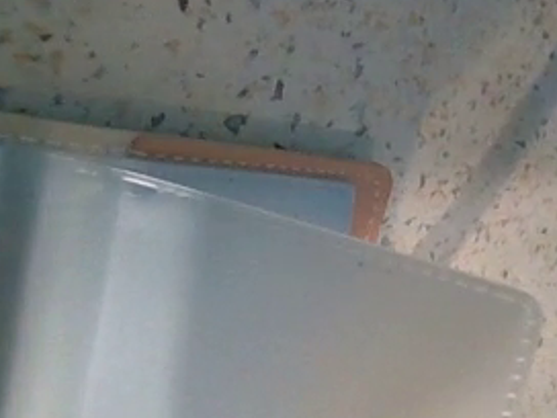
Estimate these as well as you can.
If I'm looking through this camera, how far away is pixel (125, 326)? 4.3 inches.
If I drew a straight line from pixel (369, 287) to pixel (64, 308), how long would it be? 1.6 inches.
Depth estimate for pixel (64, 308), please. 4.2 inches.
